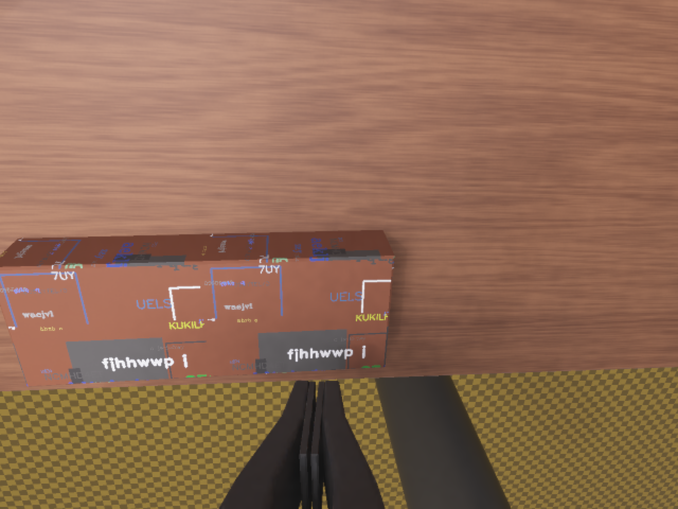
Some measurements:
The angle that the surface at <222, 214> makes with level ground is 0°.
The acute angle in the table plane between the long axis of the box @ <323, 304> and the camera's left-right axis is 1°.
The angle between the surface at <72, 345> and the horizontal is 0°.
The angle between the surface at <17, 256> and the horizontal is 90°.
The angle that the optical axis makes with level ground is 62°.
